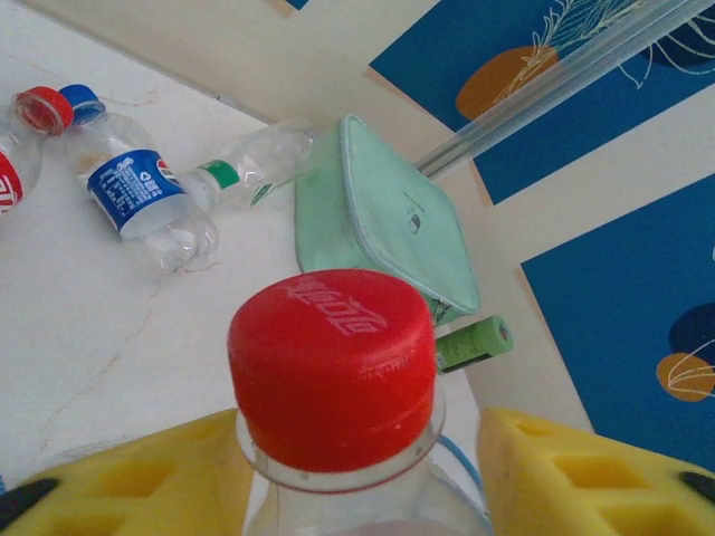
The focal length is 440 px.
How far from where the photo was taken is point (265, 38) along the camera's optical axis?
0.490m

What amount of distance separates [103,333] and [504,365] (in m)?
0.584

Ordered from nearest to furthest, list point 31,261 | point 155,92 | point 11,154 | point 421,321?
1. point 421,321
2. point 11,154
3. point 31,261
4. point 155,92

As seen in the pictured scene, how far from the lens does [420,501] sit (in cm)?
7.6

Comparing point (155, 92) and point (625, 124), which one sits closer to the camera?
point (155, 92)

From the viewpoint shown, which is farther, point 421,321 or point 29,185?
point 29,185

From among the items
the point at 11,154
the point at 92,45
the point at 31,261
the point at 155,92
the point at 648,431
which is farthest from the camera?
the point at 648,431

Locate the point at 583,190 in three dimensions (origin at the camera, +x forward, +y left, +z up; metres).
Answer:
(0.662, -0.342, 0.117)

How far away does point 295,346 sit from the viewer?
0.065m

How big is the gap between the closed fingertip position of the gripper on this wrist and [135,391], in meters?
0.257

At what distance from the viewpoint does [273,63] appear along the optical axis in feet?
1.712

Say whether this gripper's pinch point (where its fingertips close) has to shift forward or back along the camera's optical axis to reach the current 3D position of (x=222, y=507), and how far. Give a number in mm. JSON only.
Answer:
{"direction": "back", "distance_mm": 19}

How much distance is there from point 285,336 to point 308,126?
54.3 centimetres

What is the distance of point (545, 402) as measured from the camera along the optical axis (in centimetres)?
65.7

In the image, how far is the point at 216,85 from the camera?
528 millimetres

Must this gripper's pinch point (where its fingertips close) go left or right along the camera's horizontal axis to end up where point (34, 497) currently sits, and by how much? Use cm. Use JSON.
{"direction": "left", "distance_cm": 4.6}

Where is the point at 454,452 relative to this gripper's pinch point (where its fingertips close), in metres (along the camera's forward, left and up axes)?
(0.452, -0.118, -0.197)

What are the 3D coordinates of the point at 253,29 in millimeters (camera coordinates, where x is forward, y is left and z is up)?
(475, 115, 259)

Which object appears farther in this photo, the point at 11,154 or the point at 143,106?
the point at 143,106

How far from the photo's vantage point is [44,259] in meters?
0.288

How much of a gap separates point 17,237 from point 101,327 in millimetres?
77

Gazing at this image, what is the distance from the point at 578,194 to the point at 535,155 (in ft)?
0.316

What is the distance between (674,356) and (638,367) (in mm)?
44

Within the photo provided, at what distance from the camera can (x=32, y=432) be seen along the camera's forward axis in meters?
0.243

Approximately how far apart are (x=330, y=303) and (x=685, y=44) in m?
0.764

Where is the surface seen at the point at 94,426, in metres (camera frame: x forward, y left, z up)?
(0.267, 0.162, -0.097)

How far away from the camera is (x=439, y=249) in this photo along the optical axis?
1.900 feet
